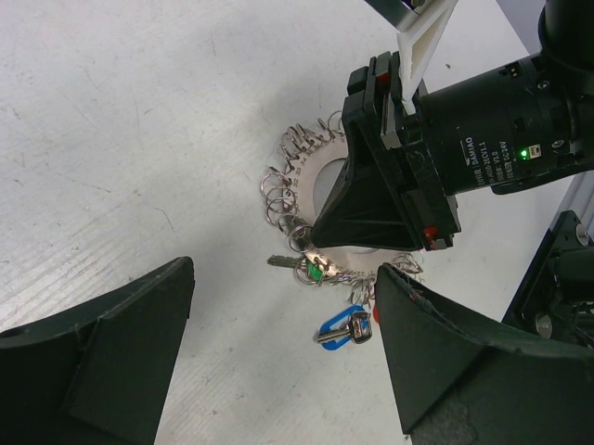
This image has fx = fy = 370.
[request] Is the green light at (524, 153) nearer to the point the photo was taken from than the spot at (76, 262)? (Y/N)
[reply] Y
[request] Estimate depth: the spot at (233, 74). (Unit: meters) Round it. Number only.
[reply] 0.29
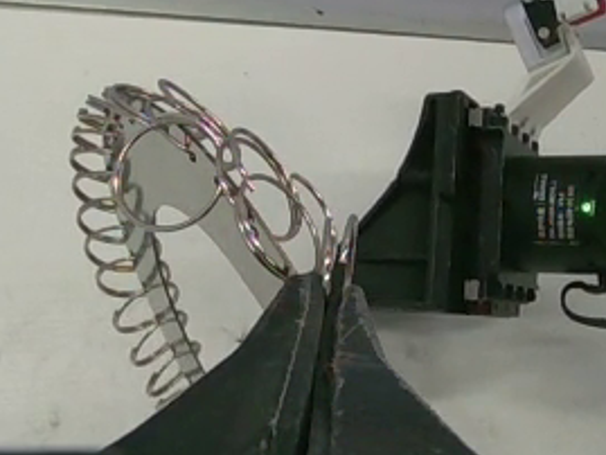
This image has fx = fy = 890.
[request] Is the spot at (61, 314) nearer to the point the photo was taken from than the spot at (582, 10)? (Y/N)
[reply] N
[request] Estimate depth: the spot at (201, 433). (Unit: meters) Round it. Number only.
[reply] 0.08
